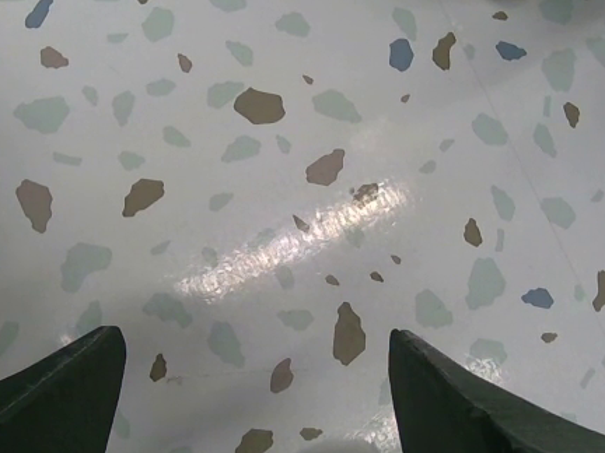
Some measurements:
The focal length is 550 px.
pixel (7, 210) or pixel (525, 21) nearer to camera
pixel (7, 210)
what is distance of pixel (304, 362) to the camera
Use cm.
21.9
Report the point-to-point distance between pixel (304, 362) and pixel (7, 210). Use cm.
12.9
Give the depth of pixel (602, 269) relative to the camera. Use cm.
26.0
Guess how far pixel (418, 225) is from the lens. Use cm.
24.1
